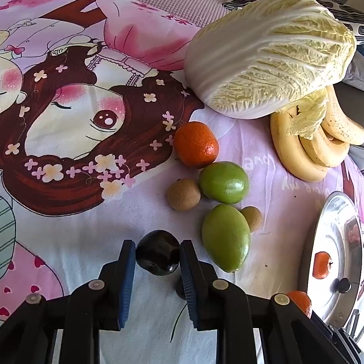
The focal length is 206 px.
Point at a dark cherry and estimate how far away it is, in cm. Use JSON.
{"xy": [157, 257], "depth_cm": 11.9}
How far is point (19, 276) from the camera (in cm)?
11.4
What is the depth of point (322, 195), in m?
0.249
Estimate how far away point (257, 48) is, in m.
0.113
